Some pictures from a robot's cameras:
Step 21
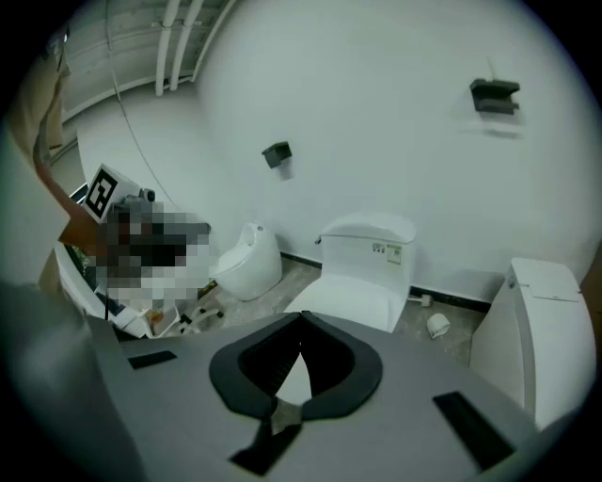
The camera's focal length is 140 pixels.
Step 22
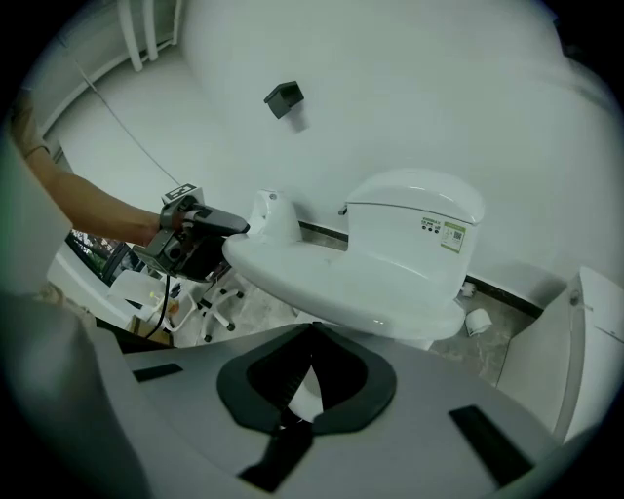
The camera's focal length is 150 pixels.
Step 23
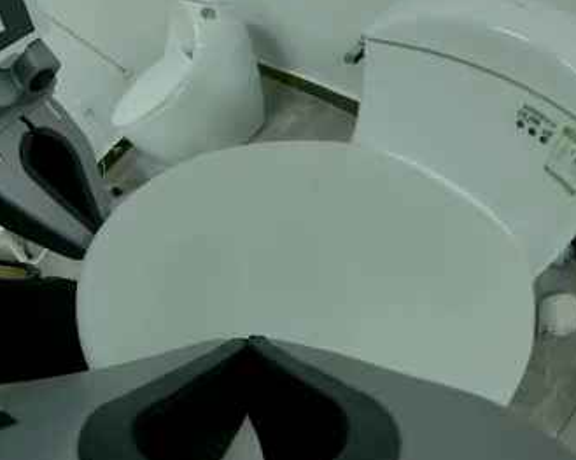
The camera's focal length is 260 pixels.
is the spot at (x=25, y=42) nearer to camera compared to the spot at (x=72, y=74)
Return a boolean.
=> true
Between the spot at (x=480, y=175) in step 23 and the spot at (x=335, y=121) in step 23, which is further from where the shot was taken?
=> the spot at (x=335, y=121) in step 23
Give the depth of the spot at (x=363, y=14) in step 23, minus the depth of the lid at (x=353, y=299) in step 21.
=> 12.4 centimeters
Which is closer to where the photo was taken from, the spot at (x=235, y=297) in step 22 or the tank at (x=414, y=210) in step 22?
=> the tank at (x=414, y=210) in step 22
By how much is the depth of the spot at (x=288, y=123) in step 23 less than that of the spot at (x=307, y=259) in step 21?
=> 24.7 centimeters
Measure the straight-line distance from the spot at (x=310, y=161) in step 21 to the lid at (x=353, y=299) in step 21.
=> 76.2 centimeters
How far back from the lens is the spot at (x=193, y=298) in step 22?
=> 84.3 centimeters
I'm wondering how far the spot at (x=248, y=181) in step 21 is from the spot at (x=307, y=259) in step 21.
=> 98.3 centimeters
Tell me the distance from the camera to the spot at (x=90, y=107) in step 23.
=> 122.5 centimeters
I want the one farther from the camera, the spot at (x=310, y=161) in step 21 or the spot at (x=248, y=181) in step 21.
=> the spot at (x=248, y=181) in step 21
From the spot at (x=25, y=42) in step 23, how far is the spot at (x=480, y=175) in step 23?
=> 49.5 centimeters
